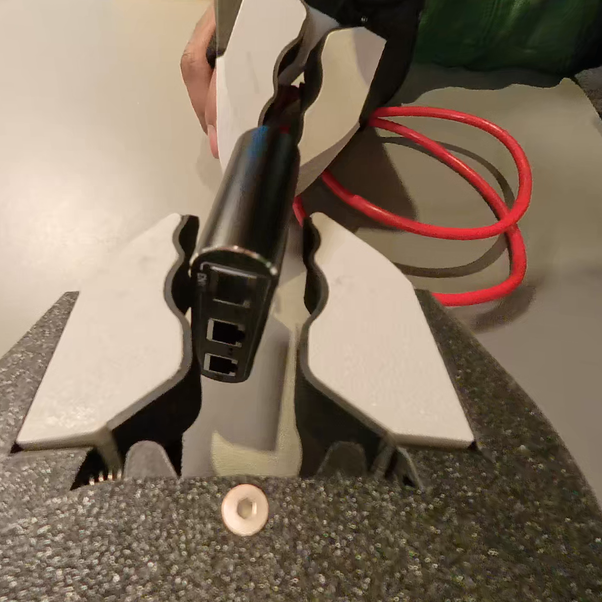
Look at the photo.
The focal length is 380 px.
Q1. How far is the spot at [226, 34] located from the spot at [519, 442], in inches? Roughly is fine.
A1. 6

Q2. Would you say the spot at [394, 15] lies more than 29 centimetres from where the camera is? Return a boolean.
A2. false

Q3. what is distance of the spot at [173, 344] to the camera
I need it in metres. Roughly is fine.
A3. 0.08

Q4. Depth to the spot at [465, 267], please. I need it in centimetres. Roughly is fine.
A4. 22

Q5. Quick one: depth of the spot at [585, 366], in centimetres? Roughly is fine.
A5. 20

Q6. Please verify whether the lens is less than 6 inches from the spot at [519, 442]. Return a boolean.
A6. true

